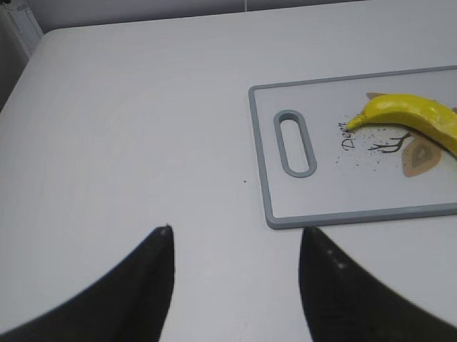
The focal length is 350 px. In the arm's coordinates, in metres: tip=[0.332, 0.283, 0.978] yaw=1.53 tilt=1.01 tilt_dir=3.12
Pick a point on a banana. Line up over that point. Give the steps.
Banana: pixel (419, 113)
Going straight down, the gripper lands: below the image
Offset right in the image ≈ 0.211 m
Offset up in the image ≈ 0.251 m
Image right, in the arm's axes = (cos(yaw), sin(yaw)) = (cos(1.53), sin(1.53)) = (0.041, 0.999)
Image up, in the arm's axes = (-sin(yaw), cos(yaw)) = (-0.999, 0.041)
Move = offset right · image right + offset up · image up = 0.211 · (0.041, 0.999) + 0.251 · (-0.999, 0.041) = (-0.242, 0.221) m
New position = tip + move = (0.332, 0.283) + (-0.242, 0.221) = (0.090, 0.504) m
Distance to move = √((-0.242)² + 0.221²) = 0.328 m
Already lined up (within 0.02 m)? 0.328 ≥ 0.02, so no
